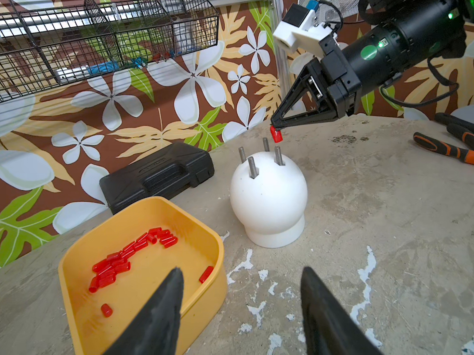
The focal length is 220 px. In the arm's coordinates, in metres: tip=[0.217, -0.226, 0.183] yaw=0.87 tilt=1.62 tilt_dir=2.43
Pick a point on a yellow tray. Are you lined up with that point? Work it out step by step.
Yellow tray: pixel (196, 252)
Going straight down, the gripper lands: below the image
Offset right in the image ≈ -0.110 m
Offset up in the image ≈ 0.187 m
Image right, in the arm's axes = (cos(yaw), sin(yaw)) = (cos(0.87), sin(0.87)) = (0.645, 0.764)
Image up, in the arm's axes = (-sin(yaw), cos(yaw)) = (-0.764, 0.645)
Move = offset right × image right + offset up × image up = -0.110 × (0.645, 0.764) + 0.187 × (-0.764, 0.645) = (-0.214, 0.037) m
Goal = tip + move = (0.217, -0.226) + (-0.214, 0.037) = (0.003, -0.189) m
Distance to move = √((-0.214)² + 0.037²) = 0.217 m
Lined up (within 0.02 m)? 0.217 ≥ 0.02, so no
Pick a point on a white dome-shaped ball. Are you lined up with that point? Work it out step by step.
White dome-shaped ball: pixel (268, 198)
Going straight down, the gripper lands: below the image
Offset right in the image ≈ 0.014 m
Offset up in the image ≈ 0.169 m
Image right, in the arm's axes = (cos(yaw), sin(yaw)) = (cos(0.87), sin(0.87)) = (0.645, 0.764)
Image up, in the arm's axes = (-sin(yaw), cos(yaw)) = (-0.764, 0.645)
Move = offset right × image right + offset up × image up = 0.014 × (0.645, 0.764) + 0.169 × (-0.764, 0.645) = (-0.120, 0.120) m
Goal = tip + move = (0.217, -0.226) + (-0.120, 0.120) = (0.097, -0.106) m
Distance to move = √((-0.120)² + 0.120²) = 0.170 m
Lined up (within 0.02 m)? 0.170 ≥ 0.02, so no
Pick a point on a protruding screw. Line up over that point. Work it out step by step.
Protruding screw: pixel (250, 159)
Going straight down, the gripper lands: below the image
Offset right in the image ≈ 0.001 m
Offset up in the image ≈ 0.201 m
Image right, in the arm's axes = (cos(yaw), sin(yaw)) = (cos(0.87), sin(0.87)) = (0.645, 0.764)
Image up, in the arm's axes = (-sin(yaw), cos(yaw)) = (-0.764, 0.645)
Move = offset right × image right + offset up × image up = 0.001 × (0.645, 0.764) + 0.201 × (-0.764, 0.645) = (-0.153, 0.130) m
Goal = tip + move = (0.217, -0.226) + (-0.153, 0.130) = (0.064, -0.096) m
Distance to move = √((-0.153)² + 0.130²) = 0.201 m
Already lined up (within 0.02 m)? 0.201 ≥ 0.02, so no
